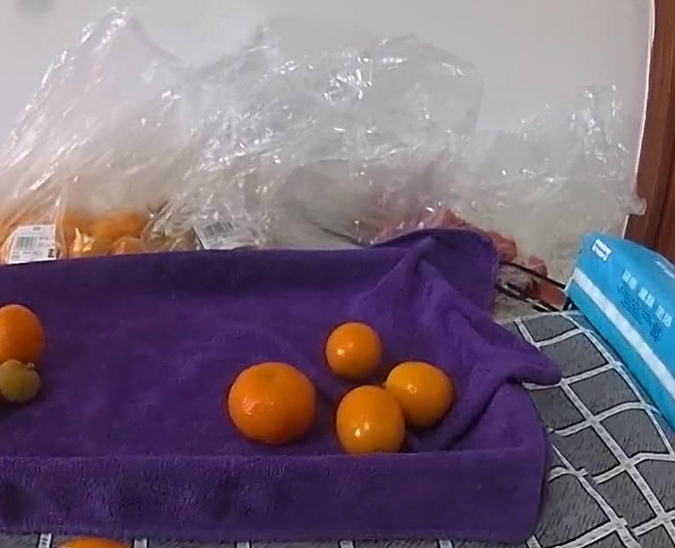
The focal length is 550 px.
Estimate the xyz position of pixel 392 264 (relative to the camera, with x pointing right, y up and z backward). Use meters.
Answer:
(0.038, 0.008, -0.383)

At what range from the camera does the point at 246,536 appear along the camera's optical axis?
195 mm

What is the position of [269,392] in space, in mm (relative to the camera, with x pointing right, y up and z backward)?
(-30, -53, -241)

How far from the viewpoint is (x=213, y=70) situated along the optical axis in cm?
45.1

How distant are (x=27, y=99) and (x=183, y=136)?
0.173 meters

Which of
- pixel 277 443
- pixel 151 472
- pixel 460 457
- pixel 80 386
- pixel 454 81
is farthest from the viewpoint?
pixel 454 81

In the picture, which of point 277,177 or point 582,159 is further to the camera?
point 582,159

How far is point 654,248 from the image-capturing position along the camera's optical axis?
0.592 metres

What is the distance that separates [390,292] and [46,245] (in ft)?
0.885

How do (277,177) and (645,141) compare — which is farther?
(645,141)

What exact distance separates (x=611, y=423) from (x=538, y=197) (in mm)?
248

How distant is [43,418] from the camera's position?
244 mm

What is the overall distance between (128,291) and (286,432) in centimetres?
17.6

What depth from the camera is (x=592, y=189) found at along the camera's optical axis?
0.463m

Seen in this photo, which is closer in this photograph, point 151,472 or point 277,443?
point 151,472

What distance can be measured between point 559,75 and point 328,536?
1.725 ft

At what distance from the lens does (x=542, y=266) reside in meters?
0.450

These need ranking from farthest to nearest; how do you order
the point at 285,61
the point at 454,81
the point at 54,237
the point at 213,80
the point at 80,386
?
the point at 285,61
the point at 213,80
the point at 54,237
the point at 454,81
the point at 80,386

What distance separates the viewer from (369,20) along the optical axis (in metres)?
0.484

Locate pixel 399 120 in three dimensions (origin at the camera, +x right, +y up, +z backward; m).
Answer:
(0.045, 0.107, -0.370)

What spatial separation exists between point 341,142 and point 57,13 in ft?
0.973

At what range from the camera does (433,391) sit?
0.844 feet

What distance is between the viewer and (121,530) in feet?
0.612
